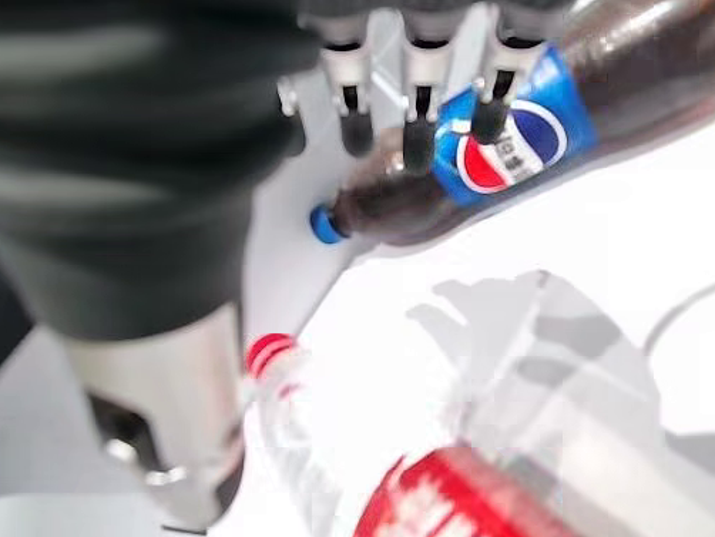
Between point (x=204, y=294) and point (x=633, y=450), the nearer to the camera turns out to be point (x=204, y=294).
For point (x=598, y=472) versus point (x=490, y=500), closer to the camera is point (x=490, y=500).
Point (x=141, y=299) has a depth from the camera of 7 cm.
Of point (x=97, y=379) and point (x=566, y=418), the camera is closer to point (x=97, y=379).
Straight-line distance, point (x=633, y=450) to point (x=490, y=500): 10 cm.
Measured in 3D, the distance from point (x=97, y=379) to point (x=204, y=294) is 3 cm.
